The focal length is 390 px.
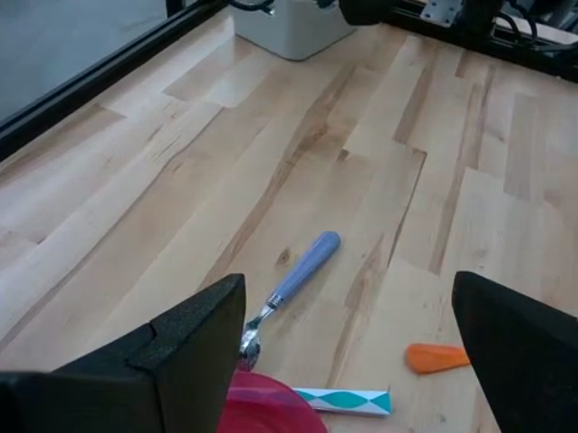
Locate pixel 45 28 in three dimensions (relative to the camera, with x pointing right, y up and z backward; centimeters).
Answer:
(-131.9, 102.2, -219.9)

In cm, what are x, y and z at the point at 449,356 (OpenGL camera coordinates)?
(12.0, -10.4, -28.0)

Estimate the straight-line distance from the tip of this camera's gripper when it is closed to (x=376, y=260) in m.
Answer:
0.23

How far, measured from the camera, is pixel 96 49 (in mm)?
2097

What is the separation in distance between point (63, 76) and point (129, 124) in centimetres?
186.0

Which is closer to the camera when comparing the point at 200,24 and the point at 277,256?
the point at 277,256

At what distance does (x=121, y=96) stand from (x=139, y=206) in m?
0.17

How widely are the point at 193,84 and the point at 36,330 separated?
1.027ft

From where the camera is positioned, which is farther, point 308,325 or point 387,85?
point 387,85

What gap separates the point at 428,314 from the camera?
11.97 inches

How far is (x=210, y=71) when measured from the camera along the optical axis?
49.5 cm

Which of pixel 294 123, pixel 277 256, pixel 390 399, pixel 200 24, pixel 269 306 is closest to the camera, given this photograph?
pixel 390 399

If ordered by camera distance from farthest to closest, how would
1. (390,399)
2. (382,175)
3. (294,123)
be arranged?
(294,123), (382,175), (390,399)

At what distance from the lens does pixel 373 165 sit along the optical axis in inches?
16.13

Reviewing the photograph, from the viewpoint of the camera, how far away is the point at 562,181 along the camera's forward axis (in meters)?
0.42

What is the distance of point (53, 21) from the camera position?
2.25 meters

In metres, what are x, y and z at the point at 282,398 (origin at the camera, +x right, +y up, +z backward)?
(-0.004, -0.112, -0.238)

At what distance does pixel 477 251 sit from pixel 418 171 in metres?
0.11

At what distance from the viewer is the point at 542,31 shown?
2.107ft

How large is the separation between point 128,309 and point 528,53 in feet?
2.08

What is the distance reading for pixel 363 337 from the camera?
0.950 ft

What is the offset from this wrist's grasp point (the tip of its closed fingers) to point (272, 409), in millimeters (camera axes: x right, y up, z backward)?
(-27, -100, -134)

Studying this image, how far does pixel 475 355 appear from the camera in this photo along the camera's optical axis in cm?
9.1

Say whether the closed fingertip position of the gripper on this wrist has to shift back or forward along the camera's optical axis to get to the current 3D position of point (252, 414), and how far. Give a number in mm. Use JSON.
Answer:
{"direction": "forward", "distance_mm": 137}

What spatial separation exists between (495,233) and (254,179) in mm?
239

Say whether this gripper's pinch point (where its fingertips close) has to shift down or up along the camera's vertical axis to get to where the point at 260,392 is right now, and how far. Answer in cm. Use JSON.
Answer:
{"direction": "down", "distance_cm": 8.9}

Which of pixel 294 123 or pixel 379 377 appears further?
pixel 294 123
